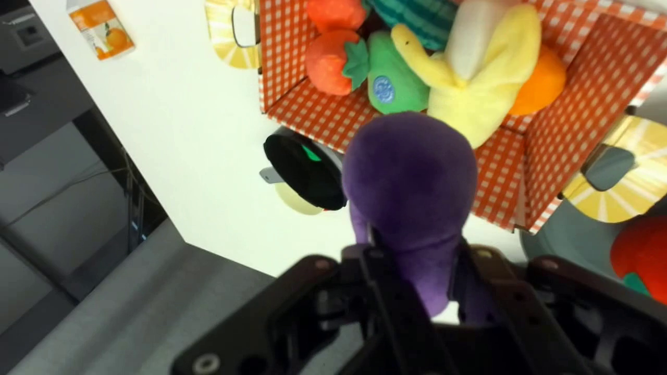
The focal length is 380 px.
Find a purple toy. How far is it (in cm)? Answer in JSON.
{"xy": [412, 166], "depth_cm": 12.6}
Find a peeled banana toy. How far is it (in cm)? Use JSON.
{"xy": [469, 98], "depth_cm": 25.0}
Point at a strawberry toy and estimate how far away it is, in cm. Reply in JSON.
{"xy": [330, 63], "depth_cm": 30.7}
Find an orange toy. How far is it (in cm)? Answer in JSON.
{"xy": [545, 86], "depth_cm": 27.7}
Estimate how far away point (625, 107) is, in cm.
21.8
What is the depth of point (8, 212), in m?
2.292
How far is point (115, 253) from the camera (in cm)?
303.3
